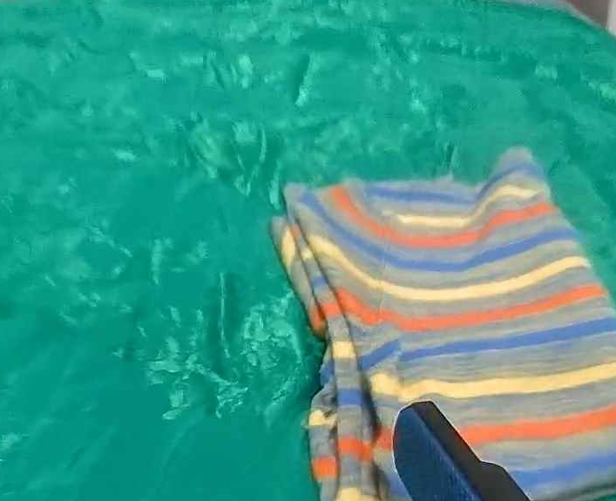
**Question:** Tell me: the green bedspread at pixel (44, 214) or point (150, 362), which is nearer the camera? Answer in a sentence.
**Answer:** In the depth comparison of the green bedspread at pixel (44, 214) and point (150, 362), the closer one is point (150, 362).

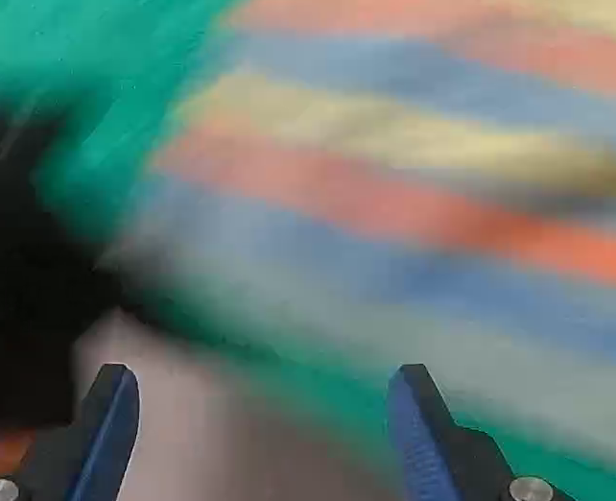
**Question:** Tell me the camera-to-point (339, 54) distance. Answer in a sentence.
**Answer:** Measured from the camera, point (339, 54) is 0.23 m away.

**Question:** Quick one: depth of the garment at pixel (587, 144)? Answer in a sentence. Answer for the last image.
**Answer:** Along the camera's viewing axis, the garment at pixel (587, 144) is 0.16 m out.

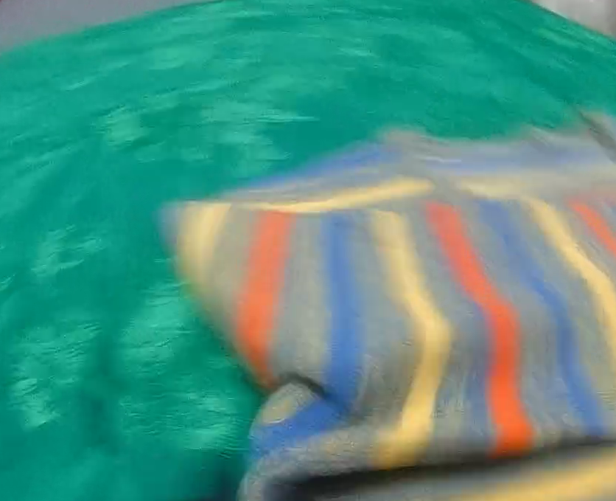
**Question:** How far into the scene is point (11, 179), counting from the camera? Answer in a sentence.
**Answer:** The z-distance from the camera to point (11, 179) is 0.27 m.

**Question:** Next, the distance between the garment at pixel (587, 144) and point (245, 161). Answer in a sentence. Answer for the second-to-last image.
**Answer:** The Euclidean distance from the garment at pixel (587, 144) to point (245, 161) measures 0.14 m.

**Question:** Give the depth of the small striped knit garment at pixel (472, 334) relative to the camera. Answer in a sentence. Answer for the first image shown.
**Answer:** From where the picture was taken, the small striped knit garment at pixel (472, 334) is about 0.29 m away.

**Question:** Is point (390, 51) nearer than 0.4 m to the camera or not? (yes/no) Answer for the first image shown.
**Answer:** No

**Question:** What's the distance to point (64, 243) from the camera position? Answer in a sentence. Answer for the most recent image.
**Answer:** Seen from the camera, point (64, 243) lies at a depth of 0.20 m.

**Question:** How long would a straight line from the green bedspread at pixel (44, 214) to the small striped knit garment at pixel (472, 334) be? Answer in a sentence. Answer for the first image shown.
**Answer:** The estimated distance from the small striped knit garment at pixel (472, 334) to the green bedspread at pixel (44, 214) is 0.30 m.

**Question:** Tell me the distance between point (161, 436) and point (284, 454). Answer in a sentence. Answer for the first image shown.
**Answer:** From point (161, 436) to point (284, 454) it is 0.06 m.

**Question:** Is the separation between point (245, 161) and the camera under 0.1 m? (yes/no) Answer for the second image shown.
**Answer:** No

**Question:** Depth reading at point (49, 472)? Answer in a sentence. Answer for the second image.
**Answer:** Along the camera's viewing axis, point (49, 472) is 0.08 m out.

